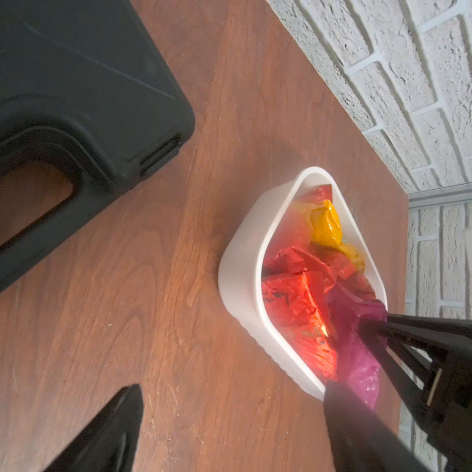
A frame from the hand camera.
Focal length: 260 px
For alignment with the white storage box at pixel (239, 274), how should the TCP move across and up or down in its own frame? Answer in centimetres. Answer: 0.4 cm right and 2.8 cm down.
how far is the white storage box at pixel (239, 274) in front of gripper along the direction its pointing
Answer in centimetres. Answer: 11.6 cm forward.
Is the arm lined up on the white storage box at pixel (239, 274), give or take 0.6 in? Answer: nope
